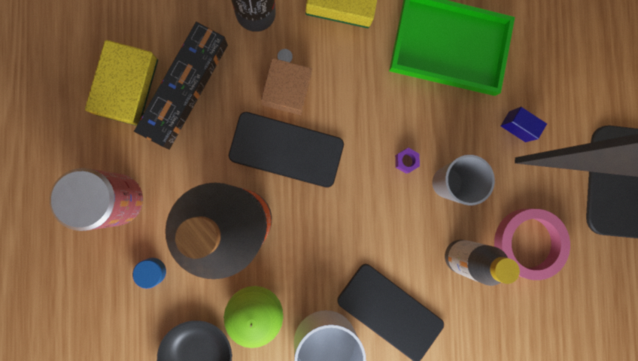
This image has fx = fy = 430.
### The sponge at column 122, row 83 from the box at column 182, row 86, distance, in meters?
0.082 meters

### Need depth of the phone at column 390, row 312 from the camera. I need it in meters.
0.624 meters

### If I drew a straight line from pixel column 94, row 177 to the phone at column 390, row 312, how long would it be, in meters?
0.434 meters

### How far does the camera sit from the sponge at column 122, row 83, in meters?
0.589 meters

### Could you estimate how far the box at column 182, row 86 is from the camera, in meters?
0.591 meters

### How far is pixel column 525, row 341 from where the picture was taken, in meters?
0.645 meters

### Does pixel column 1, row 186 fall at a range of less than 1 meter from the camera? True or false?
true

